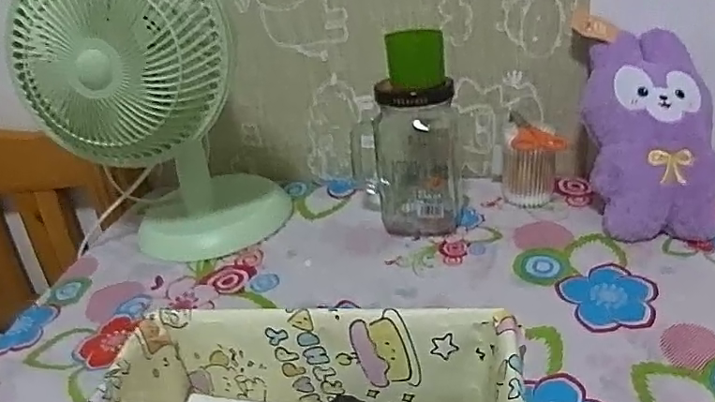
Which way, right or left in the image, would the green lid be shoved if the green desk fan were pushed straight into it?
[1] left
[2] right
2
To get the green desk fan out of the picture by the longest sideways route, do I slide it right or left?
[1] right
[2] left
1
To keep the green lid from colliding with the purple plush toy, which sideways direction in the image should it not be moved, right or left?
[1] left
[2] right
2
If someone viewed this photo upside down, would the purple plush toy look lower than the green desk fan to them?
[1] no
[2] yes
1
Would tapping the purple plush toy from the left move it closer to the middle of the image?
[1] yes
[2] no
2
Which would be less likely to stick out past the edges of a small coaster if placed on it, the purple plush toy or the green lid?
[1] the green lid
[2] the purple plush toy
1
